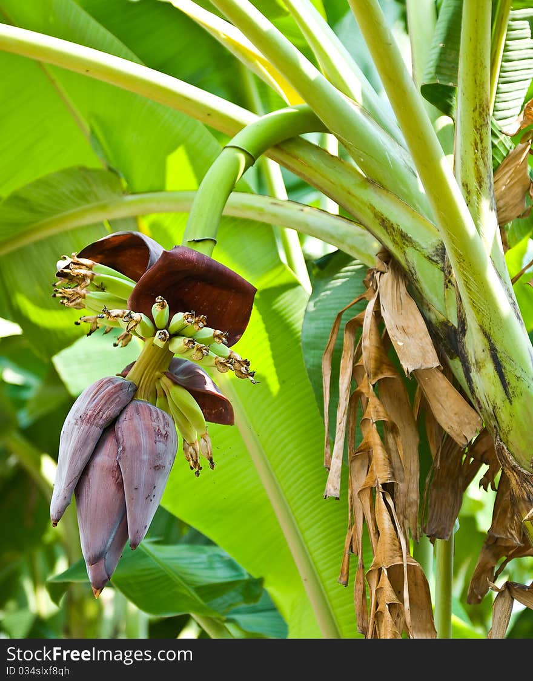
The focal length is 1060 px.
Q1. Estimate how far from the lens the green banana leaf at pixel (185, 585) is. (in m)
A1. 1.48 m

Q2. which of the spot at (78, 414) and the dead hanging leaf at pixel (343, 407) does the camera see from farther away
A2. The dead hanging leaf at pixel (343, 407)

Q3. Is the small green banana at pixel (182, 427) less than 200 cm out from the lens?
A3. Yep

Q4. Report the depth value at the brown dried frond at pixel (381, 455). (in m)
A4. 1.06 m

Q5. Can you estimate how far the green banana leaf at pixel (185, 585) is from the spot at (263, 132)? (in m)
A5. 0.72 m

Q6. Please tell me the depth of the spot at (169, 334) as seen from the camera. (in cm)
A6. 87 cm

